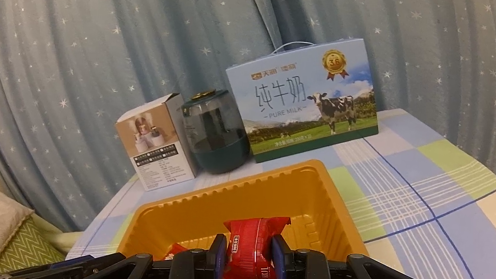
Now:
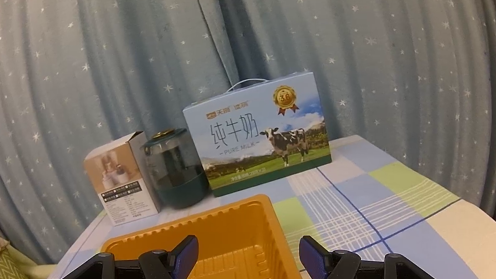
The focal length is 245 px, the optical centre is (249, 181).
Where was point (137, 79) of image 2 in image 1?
[172, 41]
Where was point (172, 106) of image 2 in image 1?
[210, 69]
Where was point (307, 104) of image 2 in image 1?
[357, 71]
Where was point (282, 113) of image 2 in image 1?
[331, 78]
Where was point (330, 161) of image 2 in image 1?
[377, 132]
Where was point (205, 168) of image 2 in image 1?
[248, 132]
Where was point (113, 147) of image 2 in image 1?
[148, 108]
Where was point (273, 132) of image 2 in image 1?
[321, 98]
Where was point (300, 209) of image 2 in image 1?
[350, 180]
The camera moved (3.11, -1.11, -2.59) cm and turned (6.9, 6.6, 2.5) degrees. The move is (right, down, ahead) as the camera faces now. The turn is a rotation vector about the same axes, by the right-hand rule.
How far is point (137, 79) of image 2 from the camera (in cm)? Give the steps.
Match in image 1: (172, 41)
Lens distortion: too large to triangulate
Depth ≈ 63.1 cm
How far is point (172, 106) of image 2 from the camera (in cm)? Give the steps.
Match in image 1: (210, 69)
Lens distortion: too large to triangulate
Depth ≈ 72.3 cm
